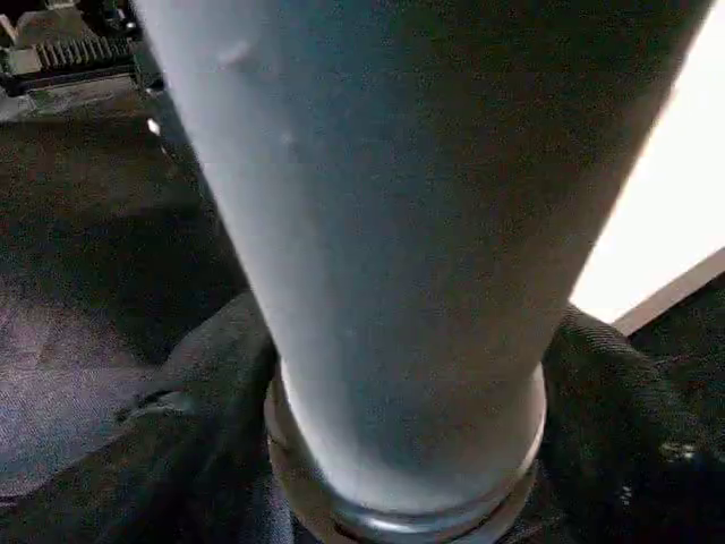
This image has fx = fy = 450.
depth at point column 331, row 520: 8.3 cm.
